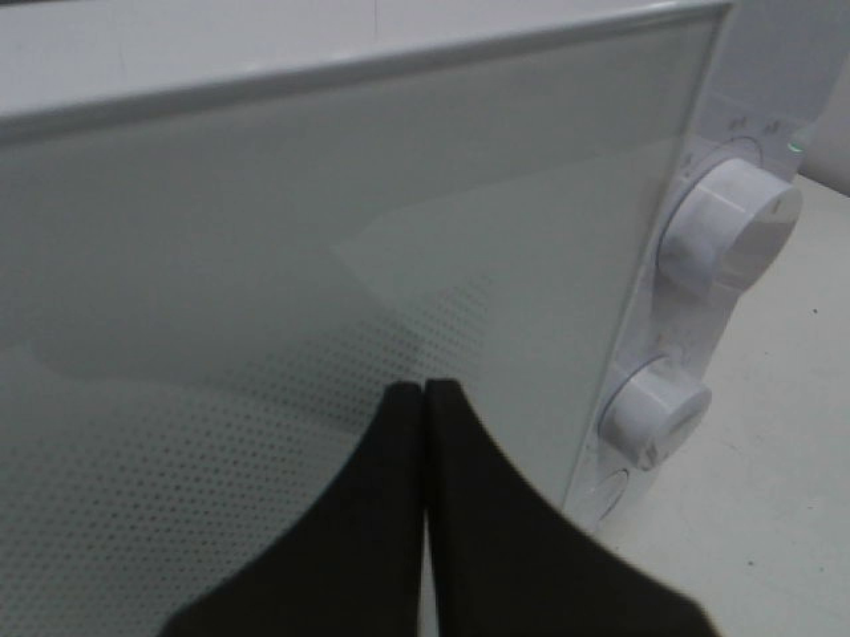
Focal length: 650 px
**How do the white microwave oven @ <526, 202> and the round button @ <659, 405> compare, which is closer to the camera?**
The white microwave oven

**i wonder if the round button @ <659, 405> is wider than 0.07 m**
No

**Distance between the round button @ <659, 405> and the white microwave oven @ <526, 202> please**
11.6 cm

